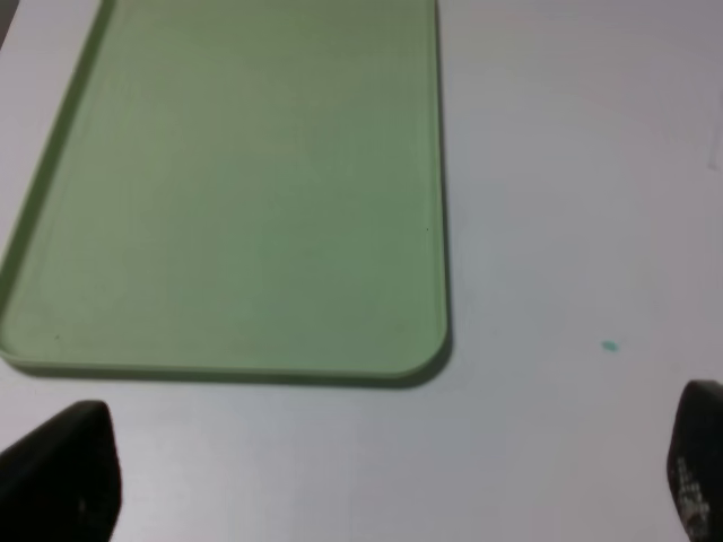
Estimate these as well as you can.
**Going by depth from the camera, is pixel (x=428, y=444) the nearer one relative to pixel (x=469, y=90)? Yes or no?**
yes

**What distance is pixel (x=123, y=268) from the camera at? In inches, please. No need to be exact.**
Its depth is about 17 in.

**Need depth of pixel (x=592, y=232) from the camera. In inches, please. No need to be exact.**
18 in.

